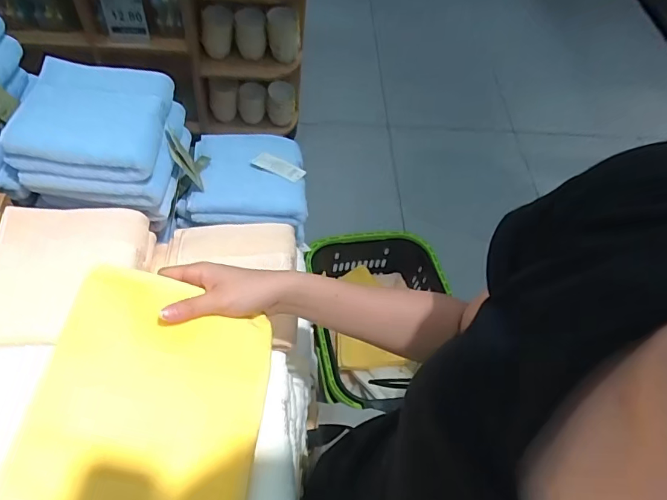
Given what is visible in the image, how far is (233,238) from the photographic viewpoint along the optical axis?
1.979 feet

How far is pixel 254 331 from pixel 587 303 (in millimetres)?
294

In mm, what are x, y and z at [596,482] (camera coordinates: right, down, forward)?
(108, 97, 198)

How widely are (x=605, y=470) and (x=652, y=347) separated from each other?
0.182 feet

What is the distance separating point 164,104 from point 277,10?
4.207ft

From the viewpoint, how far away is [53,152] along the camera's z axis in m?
0.505

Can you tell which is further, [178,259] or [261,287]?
[178,259]

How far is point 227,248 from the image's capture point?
1.942ft

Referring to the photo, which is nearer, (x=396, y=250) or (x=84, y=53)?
(x=396, y=250)

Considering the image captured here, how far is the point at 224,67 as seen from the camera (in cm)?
179.4

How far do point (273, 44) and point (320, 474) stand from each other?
165.5 cm

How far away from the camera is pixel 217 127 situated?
2.135 m

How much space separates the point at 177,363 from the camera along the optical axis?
0.430 meters

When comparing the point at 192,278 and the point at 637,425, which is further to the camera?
the point at 192,278

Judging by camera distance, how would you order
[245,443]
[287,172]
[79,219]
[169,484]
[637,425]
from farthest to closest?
[287,172] > [79,219] > [245,443] > [169,484] > [637,425]

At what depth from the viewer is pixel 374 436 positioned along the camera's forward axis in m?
0.418

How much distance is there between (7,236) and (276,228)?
0.315 metres

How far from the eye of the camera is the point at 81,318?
1.293 ft

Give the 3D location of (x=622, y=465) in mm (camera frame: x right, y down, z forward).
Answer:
(115, 87, 192)

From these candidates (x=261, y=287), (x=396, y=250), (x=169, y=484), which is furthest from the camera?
(x=396, y=250)

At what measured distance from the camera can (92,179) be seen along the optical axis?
52.9 centimetres

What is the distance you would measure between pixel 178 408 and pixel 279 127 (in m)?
1.887

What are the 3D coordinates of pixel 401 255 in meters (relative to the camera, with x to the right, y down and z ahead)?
(0.196, 0.020, 1.404)
